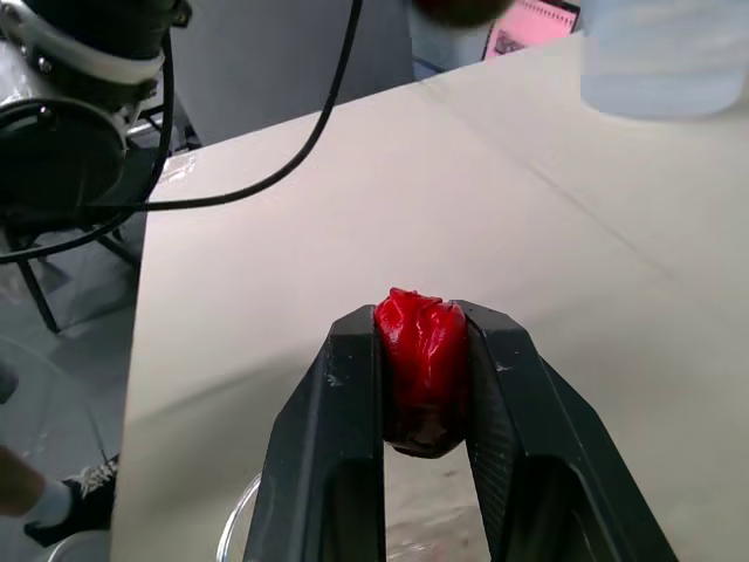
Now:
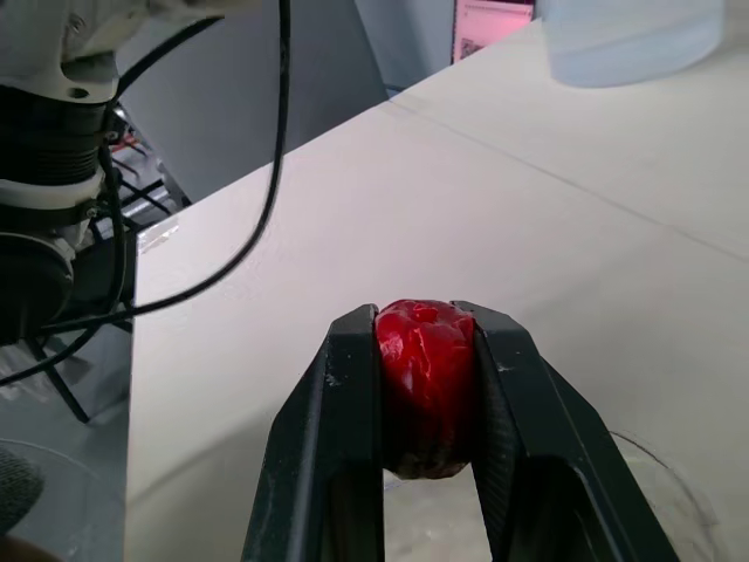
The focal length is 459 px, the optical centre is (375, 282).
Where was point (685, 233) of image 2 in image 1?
[664, 271]
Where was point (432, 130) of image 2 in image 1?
[457, 123]
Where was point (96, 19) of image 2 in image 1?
out of view
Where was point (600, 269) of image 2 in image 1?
[585, 288]
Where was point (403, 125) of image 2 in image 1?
[429, 111]
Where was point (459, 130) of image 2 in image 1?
[482, 129]
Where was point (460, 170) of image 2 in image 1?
[477, 168]
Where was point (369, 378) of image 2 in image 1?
on the gripper
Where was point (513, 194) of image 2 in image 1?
[521, 203]
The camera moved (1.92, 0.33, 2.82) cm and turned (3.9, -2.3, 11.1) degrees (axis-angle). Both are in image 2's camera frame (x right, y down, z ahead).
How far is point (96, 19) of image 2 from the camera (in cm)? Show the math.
Match in image 1: out of view, so can't triangulate
Depth by eye ~ 15.2 cm
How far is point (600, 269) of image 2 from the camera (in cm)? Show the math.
Match in image 1: (585, 288)
Lens distortion: small
With the camera's turn undone = (585, 288) rotated by (-3.9, 2.3, -11.1) degrees = (608, 276)
Disparity in x = 608 - 600 = 8 px, too small to triangulate
Depth by eye ~ 27.9 cm
